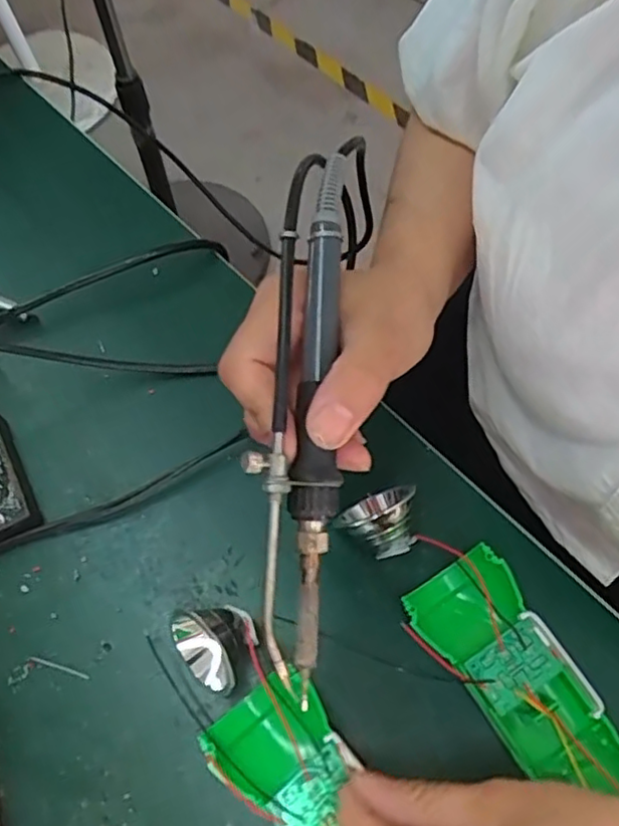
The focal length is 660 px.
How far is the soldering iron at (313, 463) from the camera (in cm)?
25.6
